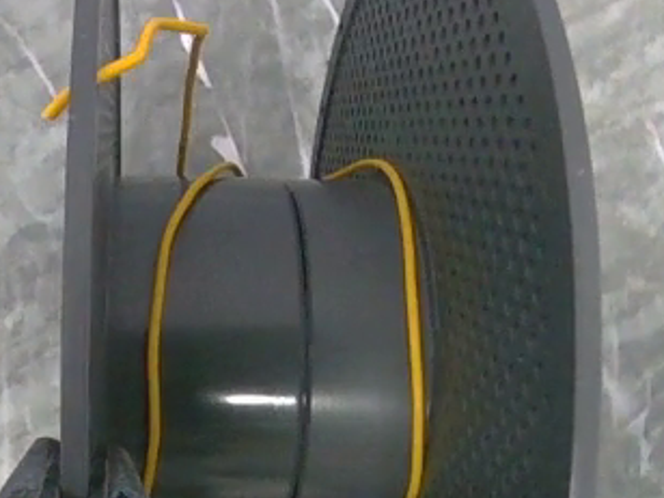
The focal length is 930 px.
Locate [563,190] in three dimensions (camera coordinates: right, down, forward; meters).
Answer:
(0.031, -0.007, 0.140)

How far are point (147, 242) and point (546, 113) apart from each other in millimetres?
73

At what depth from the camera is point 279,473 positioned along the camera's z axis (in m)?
0.182

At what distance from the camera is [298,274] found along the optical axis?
182mm

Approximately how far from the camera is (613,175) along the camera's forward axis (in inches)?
13.93

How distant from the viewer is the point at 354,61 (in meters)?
0.216

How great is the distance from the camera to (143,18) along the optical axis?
0.327m

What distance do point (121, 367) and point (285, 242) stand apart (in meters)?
0.041

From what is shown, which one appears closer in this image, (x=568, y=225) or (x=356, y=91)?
(x=568, y=225)

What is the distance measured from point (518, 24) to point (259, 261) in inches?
2.39

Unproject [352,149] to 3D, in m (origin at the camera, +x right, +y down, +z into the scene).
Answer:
(0.003, -0.021, 0.214)

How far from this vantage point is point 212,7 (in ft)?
1.094

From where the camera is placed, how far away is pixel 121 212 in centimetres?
17.6

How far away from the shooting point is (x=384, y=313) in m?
0.180

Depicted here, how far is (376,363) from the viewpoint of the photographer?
0.585 feet

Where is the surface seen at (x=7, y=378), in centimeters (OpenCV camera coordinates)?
(-10.7, 4.3, 29.5)

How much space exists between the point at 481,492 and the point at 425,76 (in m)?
0.077

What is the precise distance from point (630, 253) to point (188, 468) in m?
0.216

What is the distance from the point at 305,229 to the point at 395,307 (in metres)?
0.023
